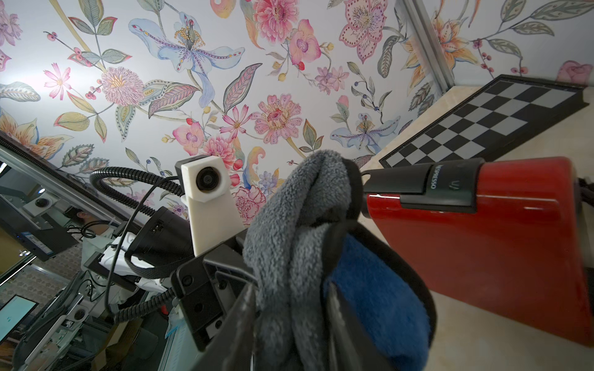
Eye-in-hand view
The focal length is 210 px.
> Could you tell me how far to the left or right the red coffee machine at pixel 482,224 is from the fingers? [centimeters]
Right: 18.3 cm.
> What is the projected distance from the fingertips to the red coffee machine at pixel 482,224 along the approach direction? [centimeters]
9.8 cm.
